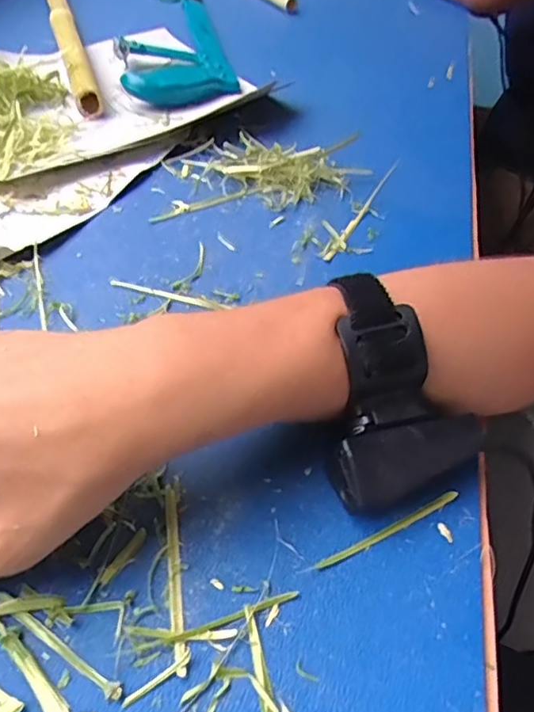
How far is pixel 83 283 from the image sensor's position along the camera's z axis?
0.365 metres

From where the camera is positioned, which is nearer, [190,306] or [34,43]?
[190,306]

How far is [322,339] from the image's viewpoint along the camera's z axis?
0.248 meters

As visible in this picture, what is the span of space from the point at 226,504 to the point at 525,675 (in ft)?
1.221

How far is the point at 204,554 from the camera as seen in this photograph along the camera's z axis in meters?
0.250

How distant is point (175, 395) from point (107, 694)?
11.3cm

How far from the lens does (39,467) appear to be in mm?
208

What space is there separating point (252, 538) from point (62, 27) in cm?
55.3

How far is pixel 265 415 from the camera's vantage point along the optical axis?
0.235 meters

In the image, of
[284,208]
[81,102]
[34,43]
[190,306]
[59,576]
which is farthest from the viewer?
[34,43]

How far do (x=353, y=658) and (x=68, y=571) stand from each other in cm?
12.2

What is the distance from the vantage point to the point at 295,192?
0.448 metres

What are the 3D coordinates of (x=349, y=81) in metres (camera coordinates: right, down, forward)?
(0.105, -0.347, 0.759)

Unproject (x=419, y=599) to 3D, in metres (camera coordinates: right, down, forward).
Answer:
(0.065, 0.104, 0.243)

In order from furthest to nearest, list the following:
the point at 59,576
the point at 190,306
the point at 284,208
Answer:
the point at 284,208
the point at 190,306
the point at 59,576

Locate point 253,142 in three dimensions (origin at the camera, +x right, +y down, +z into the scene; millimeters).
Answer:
(-11, -176, 496)

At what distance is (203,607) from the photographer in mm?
234

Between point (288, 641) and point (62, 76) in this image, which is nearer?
point (288, 641)

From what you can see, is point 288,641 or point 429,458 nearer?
point 288,641

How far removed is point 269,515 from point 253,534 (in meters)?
0.012

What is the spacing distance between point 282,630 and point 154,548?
0.210ft

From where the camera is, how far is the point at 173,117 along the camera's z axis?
513 millimetres

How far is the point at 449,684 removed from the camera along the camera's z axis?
22.0cm
